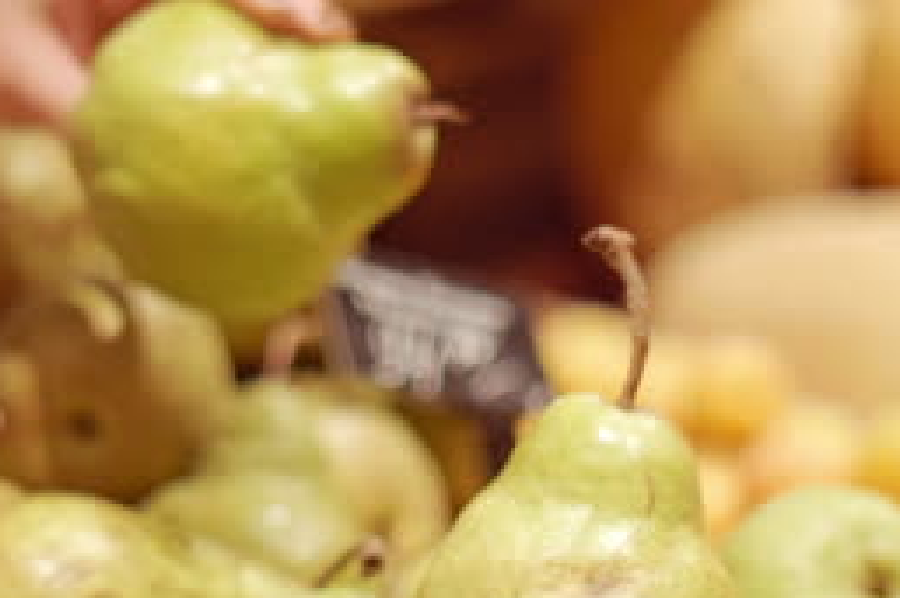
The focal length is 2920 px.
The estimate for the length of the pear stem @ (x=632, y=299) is 4.0 centimetres.
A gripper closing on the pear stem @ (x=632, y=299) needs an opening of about 0.6 centimetres.
